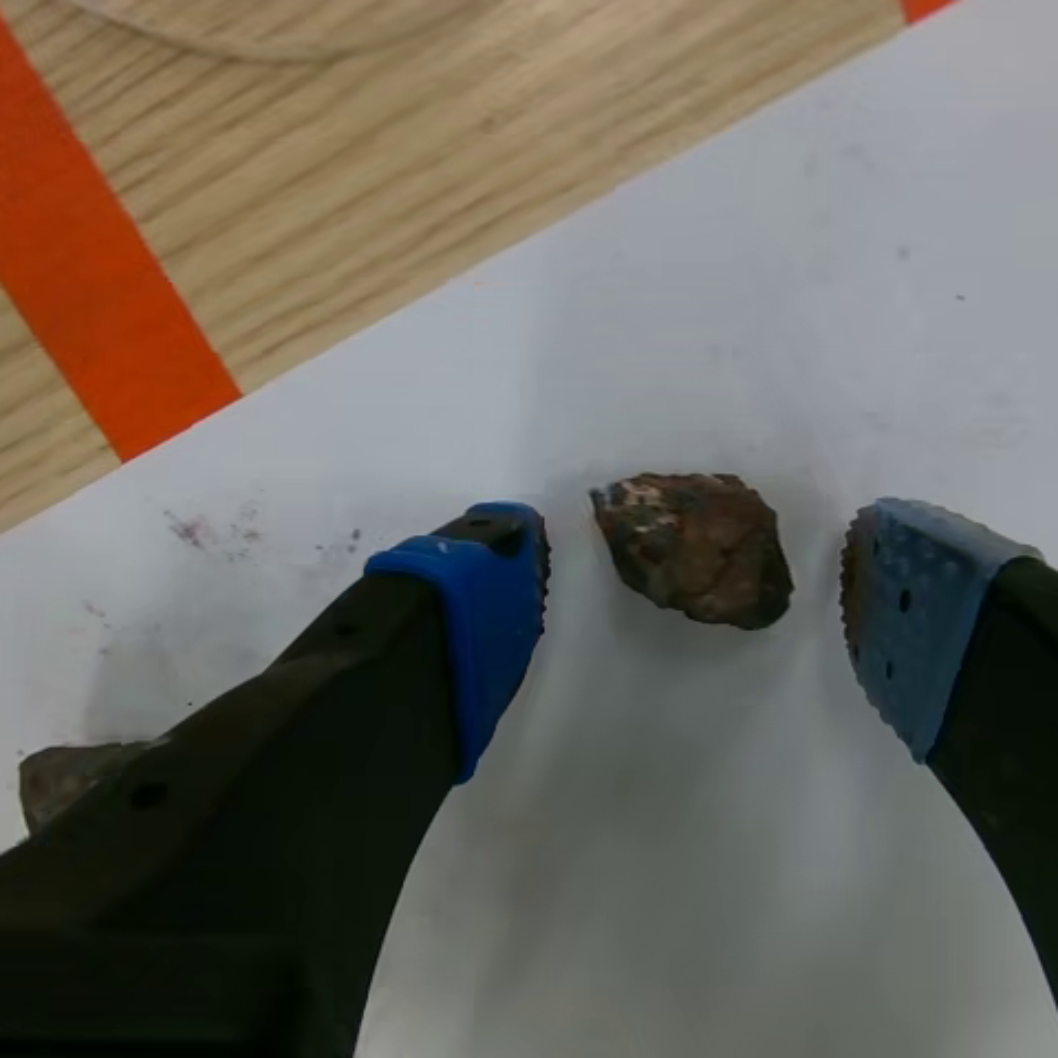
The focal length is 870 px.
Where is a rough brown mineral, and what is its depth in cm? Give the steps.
Location: (693, 547)
Endpoints: (607, 548), (784, 553)
Apparent span = √((784 - 607)² + (553 - 548)²) = 177 px
Real span ≈ 2.2 cm
Distance from the camera = focal length × real span / apparent span = 870 × 2.2 / 177 = 10.8 cm
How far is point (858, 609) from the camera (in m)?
0.129
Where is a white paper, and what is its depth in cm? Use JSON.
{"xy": [860, 287], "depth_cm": 11.4}
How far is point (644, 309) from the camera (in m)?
0.114
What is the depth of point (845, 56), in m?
0.106
